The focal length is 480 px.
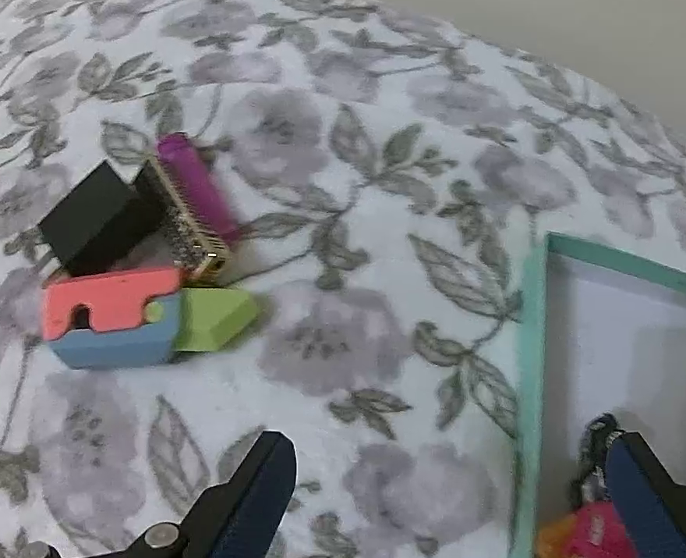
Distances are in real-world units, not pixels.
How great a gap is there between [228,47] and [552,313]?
0.943ft

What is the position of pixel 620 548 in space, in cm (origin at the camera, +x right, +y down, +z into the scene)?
(9.5, 9.7, 13.0)

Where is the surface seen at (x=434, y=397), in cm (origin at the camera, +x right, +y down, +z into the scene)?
(4.1, 5.5, 21.4)

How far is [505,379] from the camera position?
22.1 cm

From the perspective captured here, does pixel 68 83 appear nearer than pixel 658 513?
No

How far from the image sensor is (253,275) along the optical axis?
0.236 meters

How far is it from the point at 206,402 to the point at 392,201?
14.5 centimetres

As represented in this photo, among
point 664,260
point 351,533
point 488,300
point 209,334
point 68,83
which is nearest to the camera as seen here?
point 351,533

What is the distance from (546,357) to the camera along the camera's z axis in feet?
0.738

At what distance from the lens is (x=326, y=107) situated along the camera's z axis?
0.283m

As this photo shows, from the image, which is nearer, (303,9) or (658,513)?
(658,513)

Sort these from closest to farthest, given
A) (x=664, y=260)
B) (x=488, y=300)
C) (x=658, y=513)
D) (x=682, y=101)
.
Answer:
(x=658, y=513) < (x=488, y=300) < (x=664, y=260) < (x=682, y=101)

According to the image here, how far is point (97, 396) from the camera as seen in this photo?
0.650 feet

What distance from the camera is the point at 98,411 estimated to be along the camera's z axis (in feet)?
0.640

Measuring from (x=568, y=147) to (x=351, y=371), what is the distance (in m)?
0.228

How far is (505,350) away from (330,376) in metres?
0.088

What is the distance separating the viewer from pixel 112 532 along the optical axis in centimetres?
17.1

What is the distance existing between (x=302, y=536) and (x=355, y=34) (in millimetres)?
336

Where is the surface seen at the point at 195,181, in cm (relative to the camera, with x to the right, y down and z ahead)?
(-8.1, -5.2, 24.8)

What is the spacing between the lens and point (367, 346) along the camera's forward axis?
0.223 metres

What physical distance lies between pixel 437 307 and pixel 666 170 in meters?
0.249

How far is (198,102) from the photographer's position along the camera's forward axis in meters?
0.282
